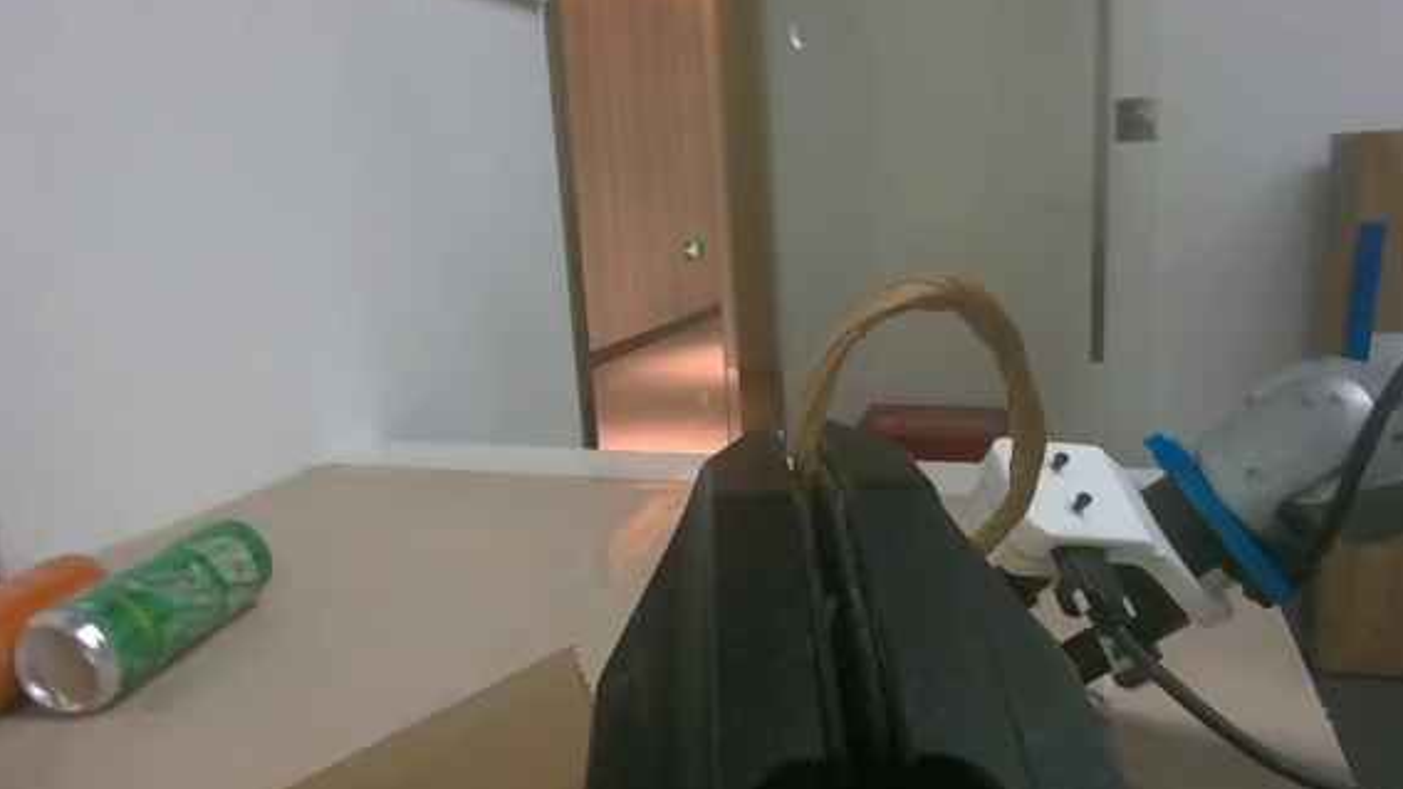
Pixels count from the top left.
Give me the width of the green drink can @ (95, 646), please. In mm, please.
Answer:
53
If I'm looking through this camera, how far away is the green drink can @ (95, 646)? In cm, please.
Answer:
47.2
